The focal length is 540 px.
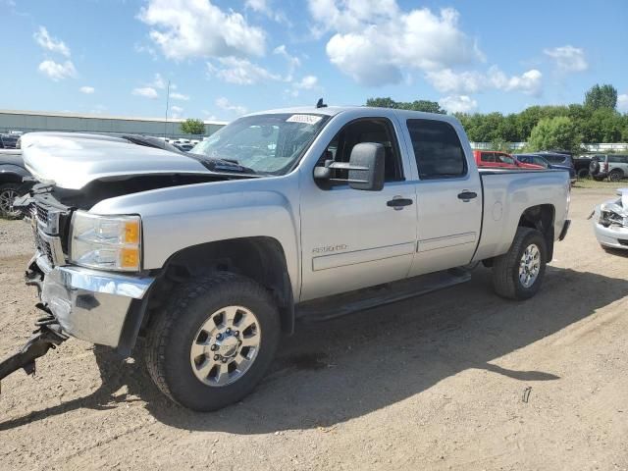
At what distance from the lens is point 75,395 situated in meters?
3.61

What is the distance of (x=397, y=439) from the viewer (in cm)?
323

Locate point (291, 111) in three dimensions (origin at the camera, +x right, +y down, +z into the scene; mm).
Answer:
(-187, -1053, 4621)

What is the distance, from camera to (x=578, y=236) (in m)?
10.6

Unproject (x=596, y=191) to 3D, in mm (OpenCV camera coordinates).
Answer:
(12180, -1885, 23516)

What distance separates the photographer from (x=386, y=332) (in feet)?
16.4

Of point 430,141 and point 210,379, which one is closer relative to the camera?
point 210,379

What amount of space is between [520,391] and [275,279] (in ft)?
6.29

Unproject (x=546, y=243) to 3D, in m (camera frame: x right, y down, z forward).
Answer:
(2.69, 0.10, 6.32)

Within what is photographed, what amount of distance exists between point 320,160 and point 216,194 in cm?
92

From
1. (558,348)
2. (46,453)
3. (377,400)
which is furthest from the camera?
(558,348)

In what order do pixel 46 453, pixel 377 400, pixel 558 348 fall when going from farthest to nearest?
pixel 558 348 → pixel 377 400 → pixel 46 453

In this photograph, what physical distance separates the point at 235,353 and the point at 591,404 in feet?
8.00

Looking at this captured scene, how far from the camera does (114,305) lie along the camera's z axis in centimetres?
299

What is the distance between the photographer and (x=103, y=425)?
10.7ft

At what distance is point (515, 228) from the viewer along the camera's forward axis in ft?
19.1

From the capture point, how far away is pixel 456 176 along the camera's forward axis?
16.5ft

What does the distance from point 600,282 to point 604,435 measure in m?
4.29

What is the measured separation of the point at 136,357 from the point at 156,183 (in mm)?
1543

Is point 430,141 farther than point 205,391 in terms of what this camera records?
Yes

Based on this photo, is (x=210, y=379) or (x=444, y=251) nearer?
(x=210, y=379)

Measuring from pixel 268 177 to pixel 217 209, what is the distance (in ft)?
1.69

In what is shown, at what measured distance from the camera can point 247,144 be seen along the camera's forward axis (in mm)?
4461
